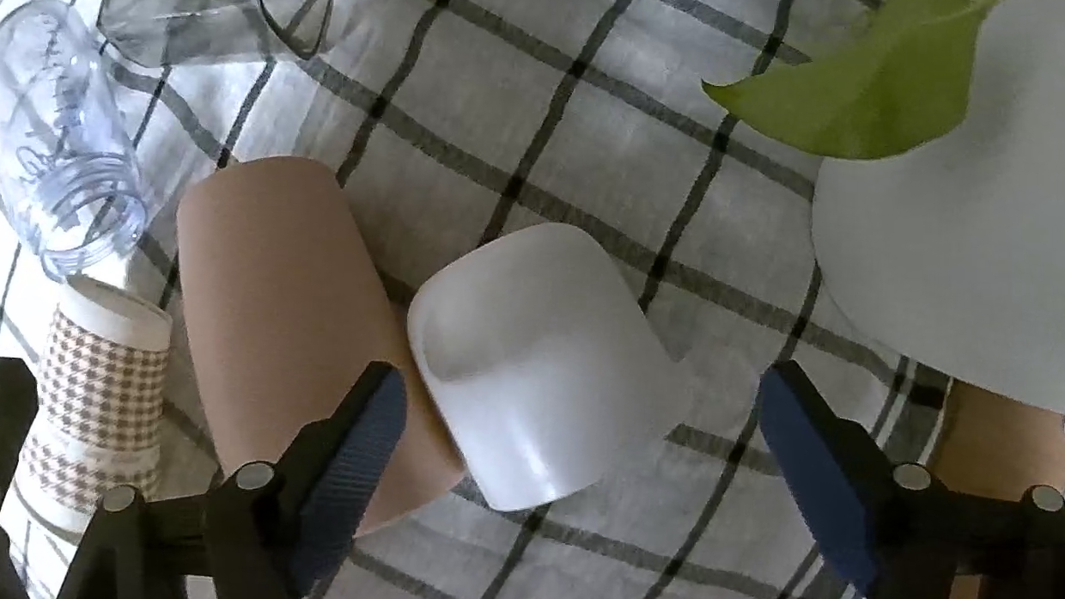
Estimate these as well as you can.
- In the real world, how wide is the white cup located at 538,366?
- 0.06 meters
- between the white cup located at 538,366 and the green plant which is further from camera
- The white cup
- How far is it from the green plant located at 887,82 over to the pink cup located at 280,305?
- 0.15 meters
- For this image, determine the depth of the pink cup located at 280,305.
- 0.12 meters
